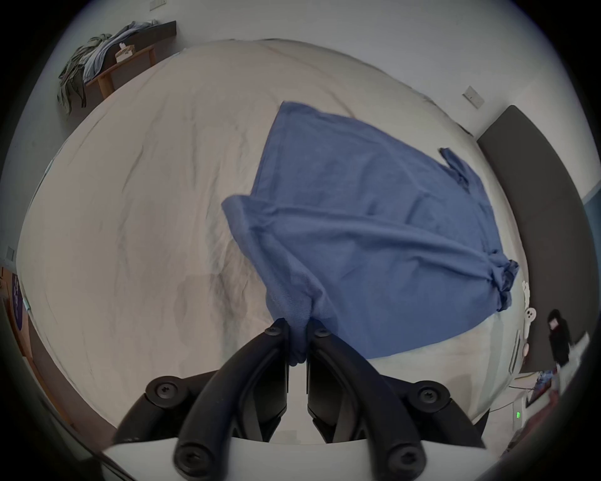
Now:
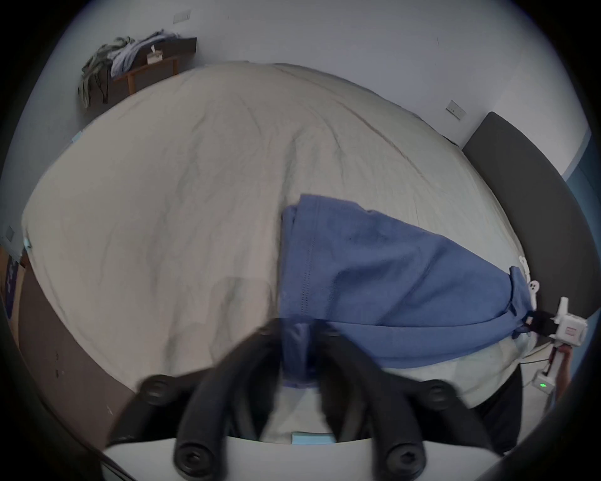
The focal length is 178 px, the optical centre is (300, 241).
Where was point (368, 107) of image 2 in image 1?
[369, 93]
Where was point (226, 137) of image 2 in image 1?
[153, 194]
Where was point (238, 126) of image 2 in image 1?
[171, 168]
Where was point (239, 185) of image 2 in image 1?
[164, 292]
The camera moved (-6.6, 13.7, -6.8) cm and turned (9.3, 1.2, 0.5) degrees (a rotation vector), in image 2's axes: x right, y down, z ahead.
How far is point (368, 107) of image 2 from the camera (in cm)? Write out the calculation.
In image 1: (369, 93)
Lens distortion: too large to triangulate
Depth ≈ 53.4 cm
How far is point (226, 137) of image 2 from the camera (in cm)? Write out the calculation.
In image 1: (153, 194)
Lens distortion: too large to triangulate
Depth ≈ 23.6 cm
